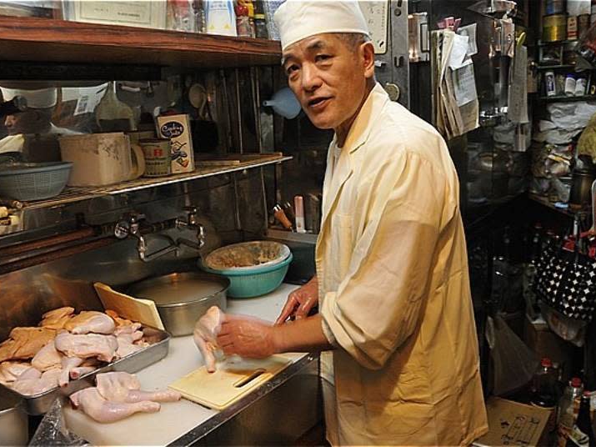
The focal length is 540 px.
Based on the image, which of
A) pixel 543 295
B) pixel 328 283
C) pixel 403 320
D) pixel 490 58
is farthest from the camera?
pixel 543 295

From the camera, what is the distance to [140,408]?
1.12 m

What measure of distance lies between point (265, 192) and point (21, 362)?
3.37 feet

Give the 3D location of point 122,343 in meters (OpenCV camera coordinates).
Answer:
(-0.43, 0.29, 1.31)

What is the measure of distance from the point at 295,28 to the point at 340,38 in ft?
0.32

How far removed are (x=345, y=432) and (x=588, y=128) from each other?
6.43 feet

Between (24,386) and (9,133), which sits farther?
(9,133)

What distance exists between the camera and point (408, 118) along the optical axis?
3.72 feet

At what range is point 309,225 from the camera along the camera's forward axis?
1.91m

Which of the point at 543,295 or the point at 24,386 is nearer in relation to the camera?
the point at 24,386

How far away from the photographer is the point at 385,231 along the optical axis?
39.8 inches

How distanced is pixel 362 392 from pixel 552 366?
166cm

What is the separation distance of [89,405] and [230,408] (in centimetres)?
29

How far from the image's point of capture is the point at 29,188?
115 centimetres

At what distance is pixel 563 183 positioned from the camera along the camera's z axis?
116 inches

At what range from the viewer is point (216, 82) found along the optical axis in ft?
6.24

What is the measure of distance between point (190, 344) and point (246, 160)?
584 millimetres

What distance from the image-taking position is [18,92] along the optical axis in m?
1.37

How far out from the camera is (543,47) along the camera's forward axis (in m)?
3.13

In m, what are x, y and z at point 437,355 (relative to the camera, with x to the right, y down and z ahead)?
(0.30, 0.28, 1.16)

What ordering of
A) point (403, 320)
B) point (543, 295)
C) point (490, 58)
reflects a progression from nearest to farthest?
point (403, 320), point (490, 58), point (543, 295)

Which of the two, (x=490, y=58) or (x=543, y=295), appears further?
(x=543, y=295)

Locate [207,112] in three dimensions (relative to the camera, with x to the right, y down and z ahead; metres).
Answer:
(-0.32, -0.39, 1.90)
